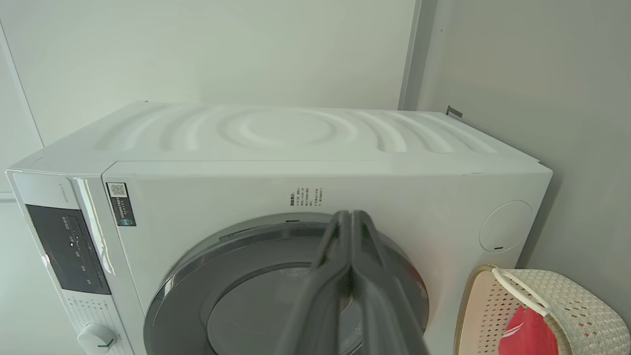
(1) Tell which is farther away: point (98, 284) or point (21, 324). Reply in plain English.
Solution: I'd go with point (21, 324).
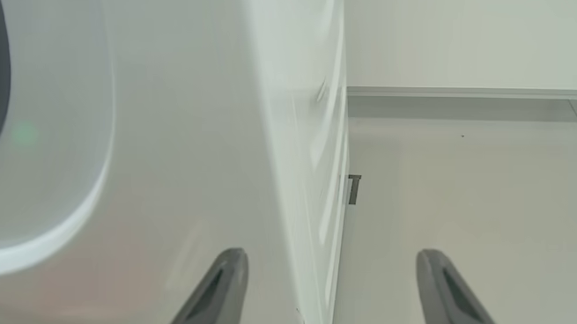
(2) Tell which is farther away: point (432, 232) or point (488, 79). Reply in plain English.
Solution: I'd go with point (488, 79).
